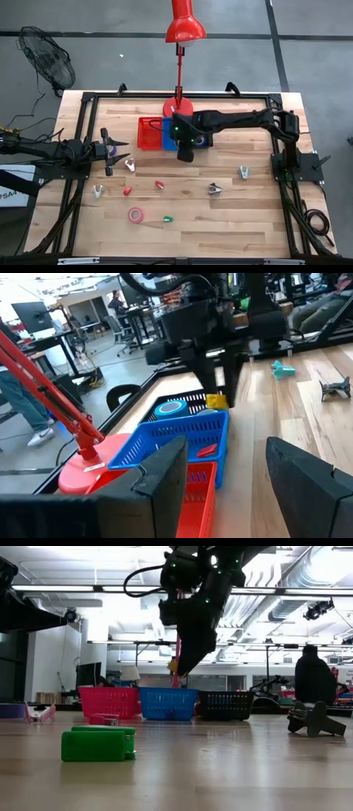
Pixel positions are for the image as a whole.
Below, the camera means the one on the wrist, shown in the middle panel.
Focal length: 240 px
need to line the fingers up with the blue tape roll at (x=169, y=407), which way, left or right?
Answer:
Left
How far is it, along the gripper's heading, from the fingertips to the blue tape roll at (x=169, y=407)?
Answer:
Approx. 33.0 cm
